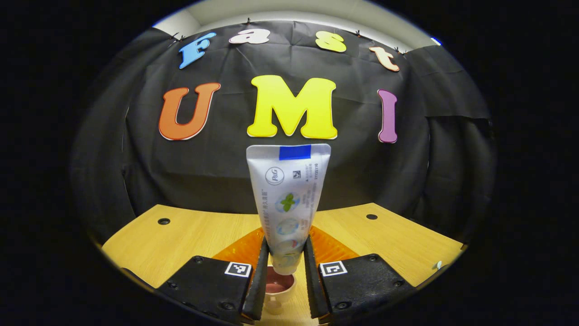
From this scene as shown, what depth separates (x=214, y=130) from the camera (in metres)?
0.463

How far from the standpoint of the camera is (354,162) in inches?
21.73

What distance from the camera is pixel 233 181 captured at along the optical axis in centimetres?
49.2

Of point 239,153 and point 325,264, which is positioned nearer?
point 325,264

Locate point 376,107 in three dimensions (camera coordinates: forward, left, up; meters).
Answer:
(0.516, -0.407, 0.308)

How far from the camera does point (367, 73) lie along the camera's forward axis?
0.502 m

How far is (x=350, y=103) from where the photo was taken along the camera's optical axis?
1.690ft

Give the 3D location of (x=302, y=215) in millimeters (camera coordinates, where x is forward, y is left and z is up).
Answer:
(87, -10, -35)

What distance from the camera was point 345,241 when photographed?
1.169ft

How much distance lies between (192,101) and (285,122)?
39.7 centimetres

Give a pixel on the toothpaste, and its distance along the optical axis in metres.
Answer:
[288,199], 0.079 metres

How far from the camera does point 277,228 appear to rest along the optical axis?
8.9 cm

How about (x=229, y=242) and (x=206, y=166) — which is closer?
(x=229, y=242)

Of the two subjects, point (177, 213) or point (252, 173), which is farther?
point (177, 213)

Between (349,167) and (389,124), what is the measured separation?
31.0 cm

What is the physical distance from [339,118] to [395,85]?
437 millimetres

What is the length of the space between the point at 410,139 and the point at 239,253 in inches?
32.53

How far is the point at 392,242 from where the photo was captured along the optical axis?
303mm
